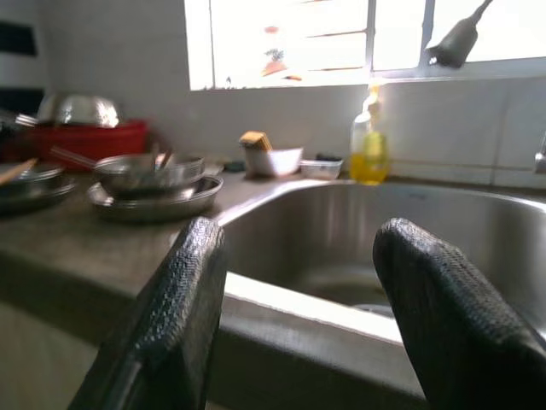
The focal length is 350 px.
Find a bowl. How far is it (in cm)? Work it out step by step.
Location: (128, 177)
Endpoints: (98, 178), (202, 173)
Size in pixels = √((202 - 98)² + (178 - 173)²) = 104 px
True size ≈ 13.2 cm
Distance = focal length × true size / size in pixels = 350 × 13.2 / 104 = 44.4 cm
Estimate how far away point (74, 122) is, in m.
0.79
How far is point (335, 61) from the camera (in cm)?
83.4
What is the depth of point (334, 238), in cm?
66.6
